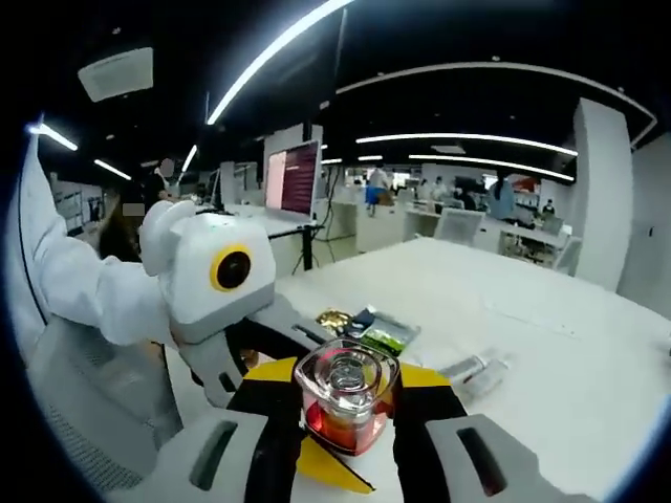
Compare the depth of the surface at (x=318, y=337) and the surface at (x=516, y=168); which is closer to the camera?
The surface at (x=318, y=337).

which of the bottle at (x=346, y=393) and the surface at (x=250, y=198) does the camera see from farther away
The surface at (x=250, y=198).

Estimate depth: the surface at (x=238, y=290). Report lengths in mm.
116mm.

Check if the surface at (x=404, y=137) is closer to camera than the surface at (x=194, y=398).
No.

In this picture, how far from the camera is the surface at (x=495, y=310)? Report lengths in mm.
426mm.

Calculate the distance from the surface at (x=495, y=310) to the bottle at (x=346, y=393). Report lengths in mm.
492mm.

